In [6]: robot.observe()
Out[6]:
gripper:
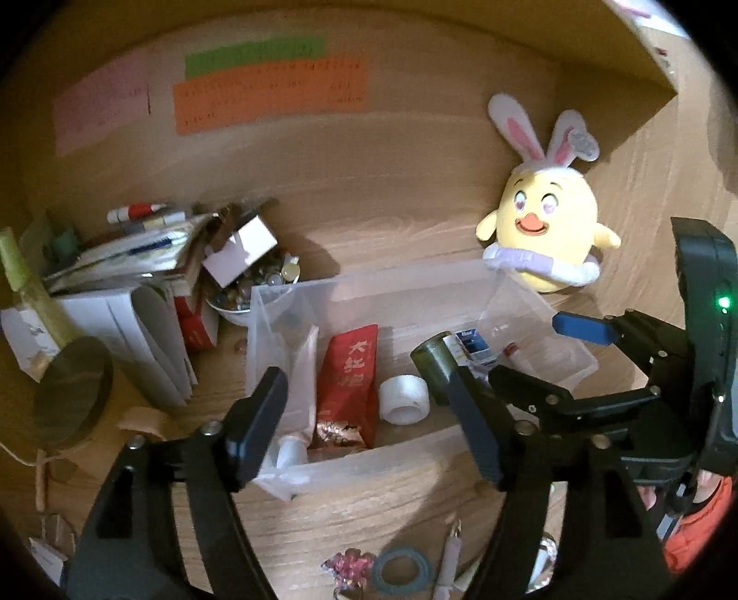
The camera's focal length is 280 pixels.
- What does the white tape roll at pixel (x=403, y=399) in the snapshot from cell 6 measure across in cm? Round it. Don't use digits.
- four centimetres
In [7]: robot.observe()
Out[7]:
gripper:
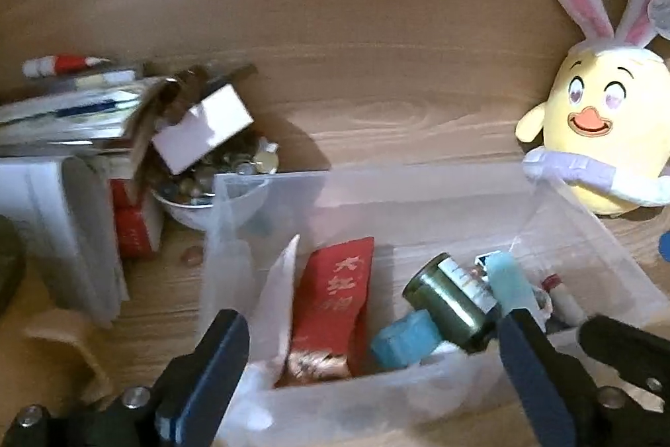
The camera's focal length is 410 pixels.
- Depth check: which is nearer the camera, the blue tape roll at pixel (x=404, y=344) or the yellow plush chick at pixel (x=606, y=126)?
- the blue tape roll
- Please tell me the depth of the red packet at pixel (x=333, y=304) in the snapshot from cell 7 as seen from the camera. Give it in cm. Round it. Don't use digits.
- twenty-four centimetres
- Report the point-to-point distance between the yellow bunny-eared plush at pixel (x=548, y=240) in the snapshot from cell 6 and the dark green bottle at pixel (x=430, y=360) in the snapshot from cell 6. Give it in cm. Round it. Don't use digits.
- twenty-two centimetres
